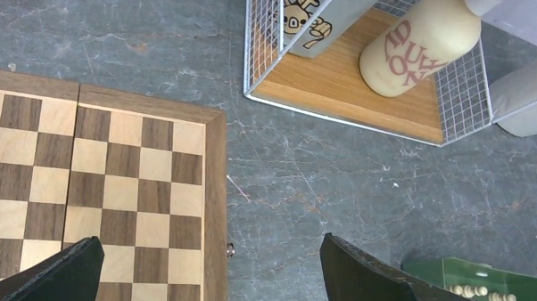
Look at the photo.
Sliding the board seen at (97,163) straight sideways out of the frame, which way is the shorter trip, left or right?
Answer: Left
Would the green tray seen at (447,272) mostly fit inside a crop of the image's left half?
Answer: No
